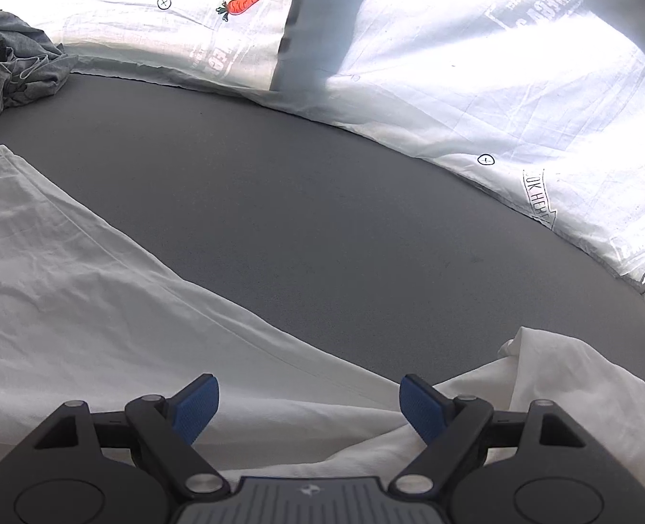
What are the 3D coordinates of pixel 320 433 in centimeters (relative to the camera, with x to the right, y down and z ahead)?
(-0.1, 9.6, 18.2)

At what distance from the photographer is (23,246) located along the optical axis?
0.767 feet

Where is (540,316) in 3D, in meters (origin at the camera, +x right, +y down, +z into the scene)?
(0.271, 0.061, 0.378)

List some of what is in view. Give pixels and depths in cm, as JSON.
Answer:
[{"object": "white garment", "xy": [47, 292], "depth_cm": 21.7}]

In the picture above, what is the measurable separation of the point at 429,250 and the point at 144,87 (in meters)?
0.486

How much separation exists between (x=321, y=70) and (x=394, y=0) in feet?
0.492

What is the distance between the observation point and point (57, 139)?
343 mm

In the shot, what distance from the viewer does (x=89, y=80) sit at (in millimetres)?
458

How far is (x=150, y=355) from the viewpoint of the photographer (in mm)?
217

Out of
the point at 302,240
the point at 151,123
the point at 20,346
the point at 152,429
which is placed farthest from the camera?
the point at 151,123

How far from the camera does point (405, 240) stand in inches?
14.98

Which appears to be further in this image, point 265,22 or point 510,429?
point 265,22

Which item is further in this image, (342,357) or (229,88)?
(229,88)

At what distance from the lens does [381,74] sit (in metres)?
0.453

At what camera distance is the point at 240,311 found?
0.257m

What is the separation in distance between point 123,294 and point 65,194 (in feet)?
0.486

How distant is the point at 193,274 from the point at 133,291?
0.053 meters

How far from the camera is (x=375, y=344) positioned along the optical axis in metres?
0.284
